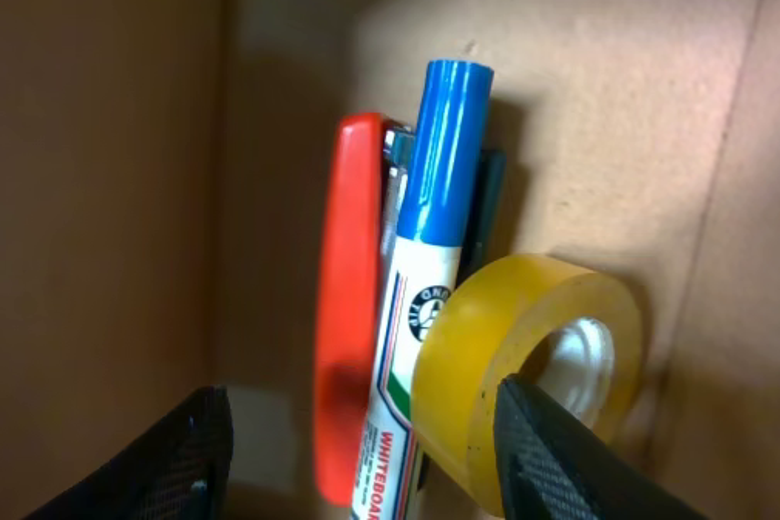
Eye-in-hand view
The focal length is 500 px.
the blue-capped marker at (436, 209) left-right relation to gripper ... right
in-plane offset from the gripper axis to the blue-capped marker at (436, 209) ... 0.7in to the right and 1.3in up
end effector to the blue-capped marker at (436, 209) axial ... 1.1in
